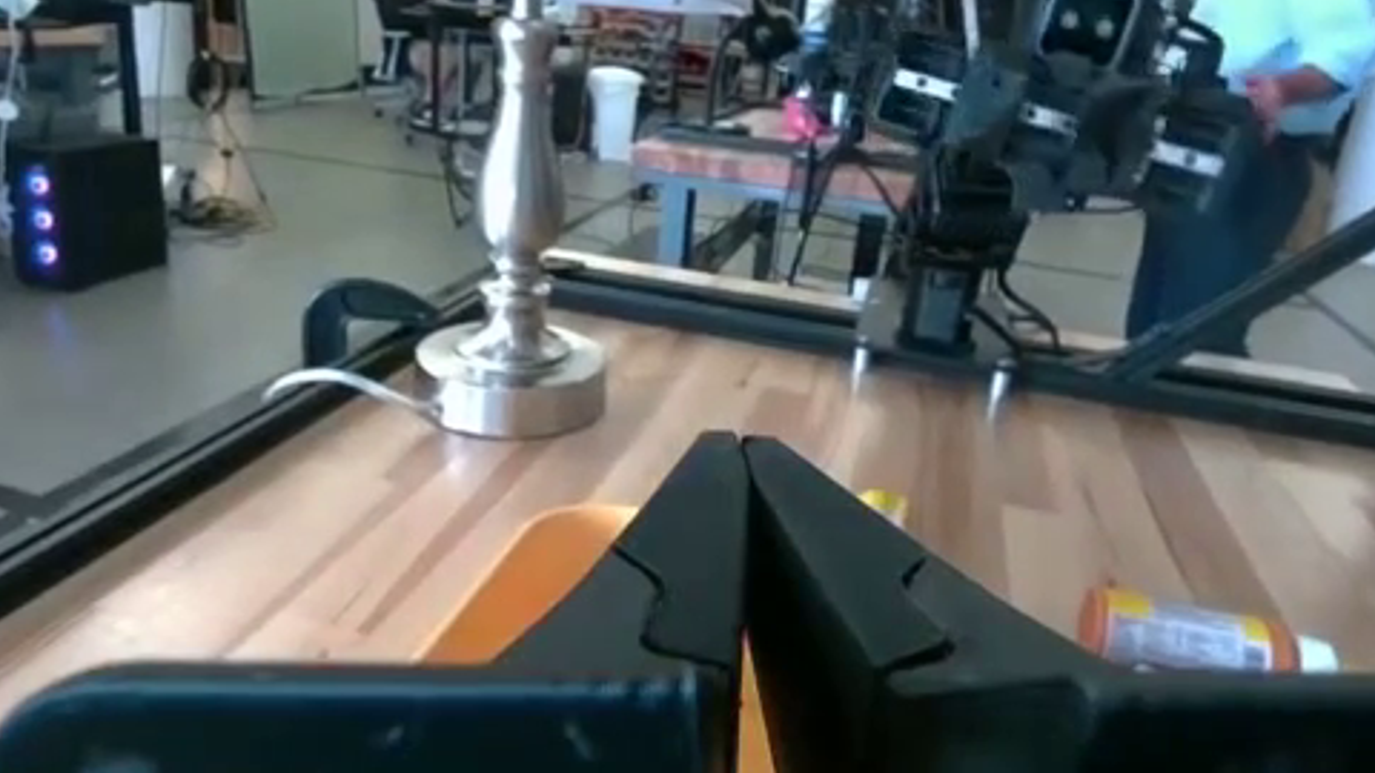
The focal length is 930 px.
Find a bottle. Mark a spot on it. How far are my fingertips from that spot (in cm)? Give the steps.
Where the fingertips would meet: pixel (753, 484), depth: about 11.0 cm
Bottle: pixel (1141, 631), depth: about 39.2 cm
Ahead = object depth - fingertip depth = 39.2 - 11.0 = 28.2 cm
Right of the fingertips: about 19.2 cm
Down from the fingertips: about 11.2 cm
Distance = sqrt(ahead^2 + right^2 + down^2) = sqrt(28.2^2 + 19.2^2 + 11.2^2) = 35.9 cm
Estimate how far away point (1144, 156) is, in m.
0.47
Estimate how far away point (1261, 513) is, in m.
0.56
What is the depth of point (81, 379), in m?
2.70
